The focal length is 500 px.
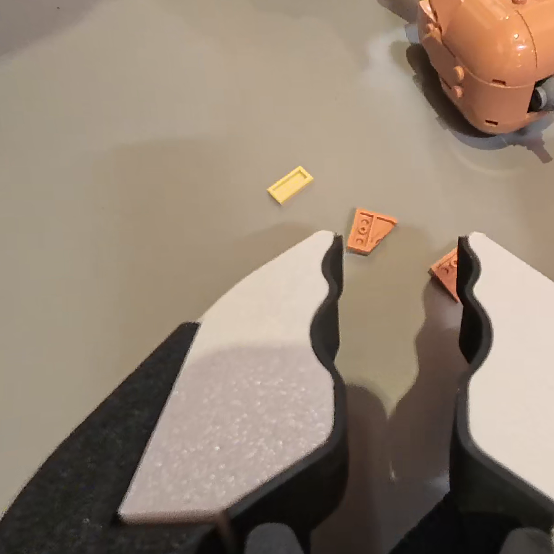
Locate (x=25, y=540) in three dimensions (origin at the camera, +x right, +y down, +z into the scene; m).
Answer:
(-0.028, 0.031, 0.069)

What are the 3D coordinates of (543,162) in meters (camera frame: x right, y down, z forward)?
(0.104, -0.045, 0.173)

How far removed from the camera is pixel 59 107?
9.05 inches

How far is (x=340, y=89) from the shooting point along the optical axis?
0.207m

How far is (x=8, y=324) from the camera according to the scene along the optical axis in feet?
0.633

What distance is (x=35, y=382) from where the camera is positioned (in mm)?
182

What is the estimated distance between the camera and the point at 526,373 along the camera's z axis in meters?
0.076

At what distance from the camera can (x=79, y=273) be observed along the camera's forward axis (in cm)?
19.6

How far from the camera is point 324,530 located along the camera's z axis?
143 mm

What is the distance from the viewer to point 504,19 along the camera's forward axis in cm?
14.2

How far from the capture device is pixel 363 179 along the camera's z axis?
0.613ft
